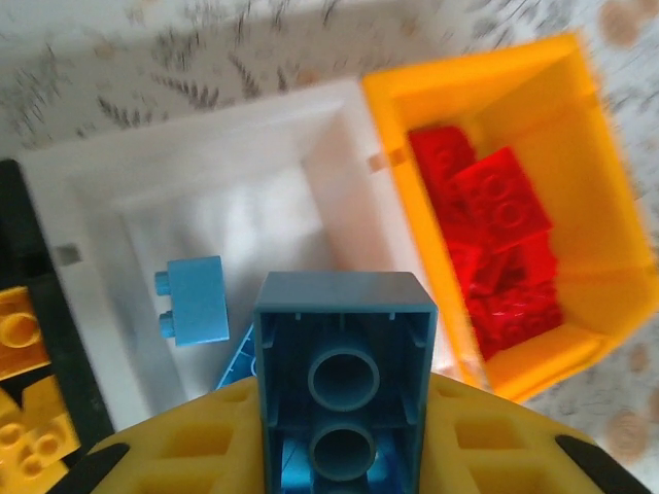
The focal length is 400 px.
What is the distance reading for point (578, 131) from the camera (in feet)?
0.643

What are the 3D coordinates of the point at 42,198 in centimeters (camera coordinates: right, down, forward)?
(-9.2, -1.6, 12.6)

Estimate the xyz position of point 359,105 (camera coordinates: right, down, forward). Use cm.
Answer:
(1.1, -5.6, 15.7)

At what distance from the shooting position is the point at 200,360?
0.673ft

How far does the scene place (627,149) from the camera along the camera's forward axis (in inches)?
11.79

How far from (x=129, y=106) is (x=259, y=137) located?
9.7 cm

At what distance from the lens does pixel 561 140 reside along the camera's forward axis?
0.674 ft

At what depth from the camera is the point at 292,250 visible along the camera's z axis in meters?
0.223

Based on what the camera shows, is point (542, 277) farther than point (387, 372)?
Yes

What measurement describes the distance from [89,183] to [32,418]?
0.104 m

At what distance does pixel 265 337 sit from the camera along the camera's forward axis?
2.75 inches

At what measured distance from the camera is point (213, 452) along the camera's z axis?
0.233 feet

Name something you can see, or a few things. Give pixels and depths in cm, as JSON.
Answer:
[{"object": "light blue lego", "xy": [345, 351], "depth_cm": 7.0}, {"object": "white bin", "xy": [206, 134], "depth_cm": 14.1}, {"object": "orange-yellow bin", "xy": [535, 82], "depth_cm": 20.8}, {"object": "black bin", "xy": [22, 257], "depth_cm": 12.3}]

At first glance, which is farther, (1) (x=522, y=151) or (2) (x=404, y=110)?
(1) (x=522, y=151)

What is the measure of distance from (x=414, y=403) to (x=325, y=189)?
14.3 centimetres

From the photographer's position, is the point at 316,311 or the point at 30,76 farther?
the point at 30,76

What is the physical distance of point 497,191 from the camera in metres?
0.211

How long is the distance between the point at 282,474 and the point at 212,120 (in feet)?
0.375
